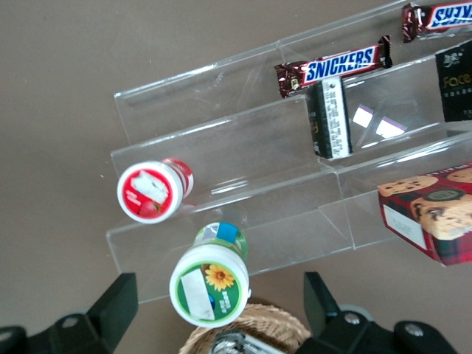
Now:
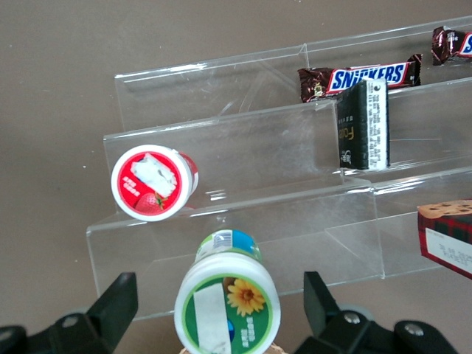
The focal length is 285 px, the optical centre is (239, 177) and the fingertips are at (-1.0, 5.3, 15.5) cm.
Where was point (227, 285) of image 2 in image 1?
[204, 269]
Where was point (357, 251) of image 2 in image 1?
[329, 229]
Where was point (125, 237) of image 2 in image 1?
[138, 236]
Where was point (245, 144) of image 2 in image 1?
[231, 144]
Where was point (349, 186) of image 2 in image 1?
[318, 174]
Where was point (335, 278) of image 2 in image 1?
[312, 253]
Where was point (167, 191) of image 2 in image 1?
[161, 198]
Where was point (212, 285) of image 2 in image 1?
[194, 271]
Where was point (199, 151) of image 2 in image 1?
[191, 155]
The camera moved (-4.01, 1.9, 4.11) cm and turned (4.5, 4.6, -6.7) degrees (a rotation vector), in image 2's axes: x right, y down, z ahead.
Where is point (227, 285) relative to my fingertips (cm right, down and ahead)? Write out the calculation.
In image 1: (204, 269)
Lens distortion: small
Without the rotation = (204, 269) rotated by (-4.5, -4.6, 6.7) degrees = (167, 290)
Parallax in x = 167 − 227 = -60 px
Pixels from centre = 167 − 239 = -72 px
Depth = (focal length × move right − pixels from centre × move ahead) / parallax = (285 × (-4.01) − (-72) × 4.11) / (-60) = (-1142.85 − (-295.92)) / (-60) = -846.93 / (-60) = 14.1 cm
Right of the camera = (x − centre x) × depth / focal length = (227 − 239) × 14.1 / 285 = -0.6 cm
Down from the camera = (y − centre y) × depth / focal length = (285 − 177) × 14.1 / 285 = 5.3 cm
Offset = (right, down, depth) − fingertips = (-0.6, 5.3, 14.1) − (-1.0, 5.3, 15.5) = (0.4, 0.0, -1.4) cm
Between the fingers? yes
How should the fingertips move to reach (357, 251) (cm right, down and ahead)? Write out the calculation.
In image 1: (329, 229)
Lens distortion: small
Without the rotation = (329, 229) rotated by (-4.5, -4.6, 6.7) degrees = (298, 260)
Parallax in x = 298 − 357 = -59 px
Pixels from centre = 298 − 239 = 59 px
Depth = (focal length × move right − pixels from centre × move ahead) / parallax = (285 × (-4.01) − 59 × 4.11) / (-59) = (-1142.85 − 242.49) / (-59) = -1385.34 / (-59) = 23.5 cm
Right of the camera = (x − centre x) × depth / focal length = (357 − 239) × 23.5 / 285 = 9.7 cm
Down from the camera = (y − centre y) × depth / focal length = (251 − 177) × 23.5 / 285 = 6.1 cm
Offset = (right, down, depth) − fingertips = (9.7, 6.1, 23.5) − (-1.0, 5.3, 15.5) = (10.7, 0.8, 8.0) cm
Between the fingers? no
